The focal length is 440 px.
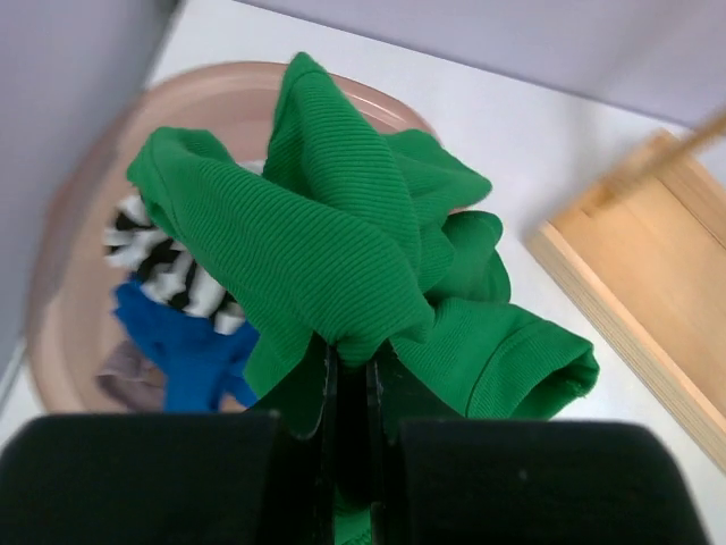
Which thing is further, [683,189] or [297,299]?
[683,189]

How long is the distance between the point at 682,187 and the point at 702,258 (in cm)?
9.7

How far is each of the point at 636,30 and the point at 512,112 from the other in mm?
163

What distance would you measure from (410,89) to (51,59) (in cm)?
41.6

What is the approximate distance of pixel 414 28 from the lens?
1.948 feet

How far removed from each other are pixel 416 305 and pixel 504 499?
80 millimetres

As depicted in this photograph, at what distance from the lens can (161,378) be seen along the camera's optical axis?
17.43 inches

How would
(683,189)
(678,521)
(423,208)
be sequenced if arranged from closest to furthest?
(678,521), (423,208), (683,189)

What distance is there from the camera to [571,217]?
20.39 inches

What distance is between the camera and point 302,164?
0.453ft

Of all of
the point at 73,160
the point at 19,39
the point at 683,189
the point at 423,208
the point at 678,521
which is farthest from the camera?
the point at 683,189

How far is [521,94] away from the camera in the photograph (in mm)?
621

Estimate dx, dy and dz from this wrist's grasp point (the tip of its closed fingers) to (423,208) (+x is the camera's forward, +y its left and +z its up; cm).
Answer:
(1.1, -2.3, 4.4)

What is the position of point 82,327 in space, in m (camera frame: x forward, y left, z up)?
(0.410, 0.264, -0.048)

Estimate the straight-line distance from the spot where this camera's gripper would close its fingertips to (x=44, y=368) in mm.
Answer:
344

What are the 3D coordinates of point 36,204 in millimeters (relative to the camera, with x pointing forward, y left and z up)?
(477, 358, 78)

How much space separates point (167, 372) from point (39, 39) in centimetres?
35.1

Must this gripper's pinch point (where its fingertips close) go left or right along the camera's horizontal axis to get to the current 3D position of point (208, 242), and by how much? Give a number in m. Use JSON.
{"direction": "left", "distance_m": 0.044}

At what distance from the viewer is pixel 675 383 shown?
1.592ft

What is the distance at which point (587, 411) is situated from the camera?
516 millimetres

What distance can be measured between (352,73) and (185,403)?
1.534ft

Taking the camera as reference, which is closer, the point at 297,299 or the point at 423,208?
the point at 297,299

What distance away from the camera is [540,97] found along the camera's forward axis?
24.55 inches

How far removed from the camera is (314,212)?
0.369ft

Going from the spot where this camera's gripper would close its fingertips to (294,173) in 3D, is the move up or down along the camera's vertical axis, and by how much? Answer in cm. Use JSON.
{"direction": "up", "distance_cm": 5.3}

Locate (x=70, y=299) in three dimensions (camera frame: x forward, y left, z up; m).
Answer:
(0.396, 0.266, -0.020)

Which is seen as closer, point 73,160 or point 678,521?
point 678,521
